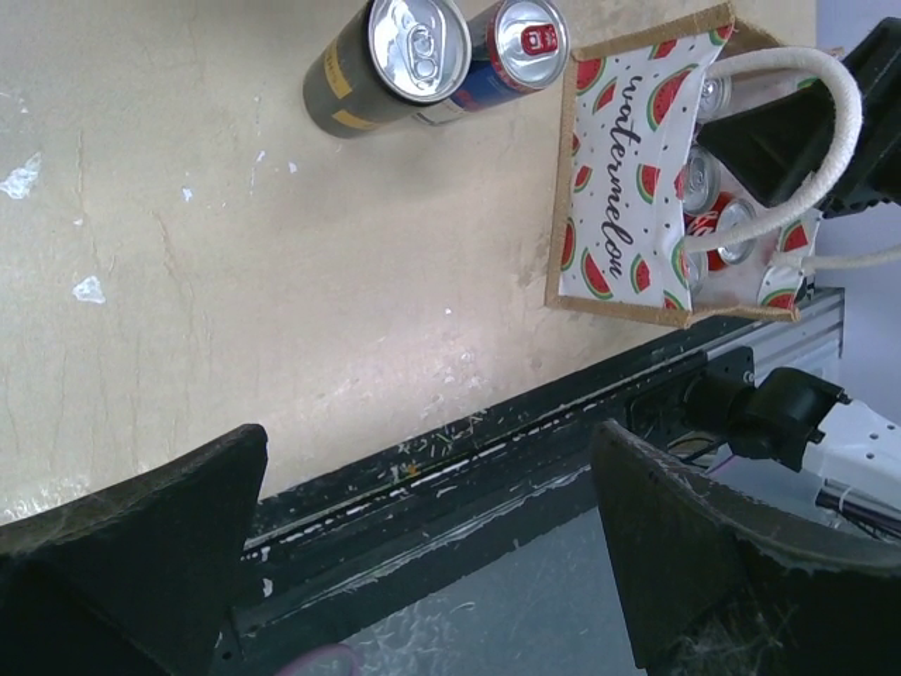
- how much left or right till im lined up with the dark can @ column 399, row 59
[millimeters]
- Left: 18 millimetres.
- Based on this wrist cam shot, is the red-tabbed can @ column 729, row 210 left of where the TCP is now?
a) Yes b) No
- b
- What forward advance puts the fingertips level with the dark can @ column 399, row 59?
a) 193 millimetres b) 56 millimetres c) 104 millimetres d) 360 millimetres
- a
- How far does the TCP still need to travel forward to reach the level of the red-tabbed can @ column 729, row 210?
a) 158 millimetres b) 286 millimetres c) 517 millimetres
- b
